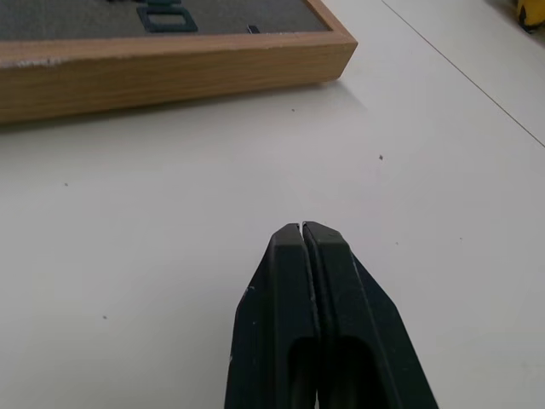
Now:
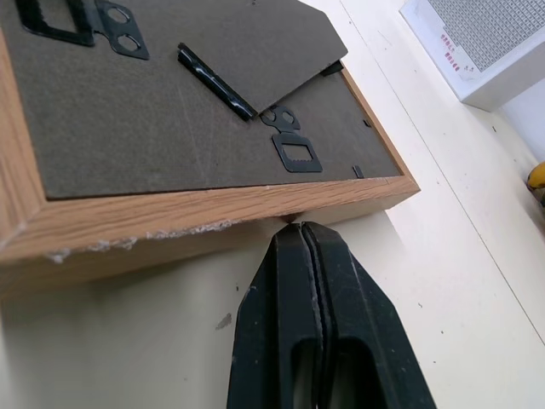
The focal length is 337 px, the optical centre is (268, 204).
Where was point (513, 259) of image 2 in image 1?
[456, 39]
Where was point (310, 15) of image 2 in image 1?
out of view
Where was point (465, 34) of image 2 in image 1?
out of view
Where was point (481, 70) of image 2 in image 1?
out of view
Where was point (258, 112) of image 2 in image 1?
out of view
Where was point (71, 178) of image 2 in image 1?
out of view
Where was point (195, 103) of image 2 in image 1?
out of view
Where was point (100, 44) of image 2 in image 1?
out of view
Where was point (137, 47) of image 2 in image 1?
out of view
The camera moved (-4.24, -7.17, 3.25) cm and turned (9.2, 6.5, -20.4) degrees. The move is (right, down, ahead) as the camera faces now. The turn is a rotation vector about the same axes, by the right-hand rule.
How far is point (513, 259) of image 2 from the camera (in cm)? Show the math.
Match in image 1: (456, 39)
Lens distortion: small
With the camera's turn undone = (456, 39) rotated by (-9.2, -6.5, 20.4) degrees = (433, 168)
Disparity in y = 168 - 259 = -91 px
Pixels from centre = 168 - 204 = -36 px
Depth = (focal length * move down - pixels from centre * move ahead) / disparity = (337 * (-7.17) - (-36) * 3.25) / (-91) = (-2416.29 - (-117)) / (-91) = -2299.29 / (-91) = 25.3 cm
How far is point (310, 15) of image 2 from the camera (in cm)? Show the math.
Match in image 1: out of view, so can't triangulate
Depth by eye ~ 17.1 cm
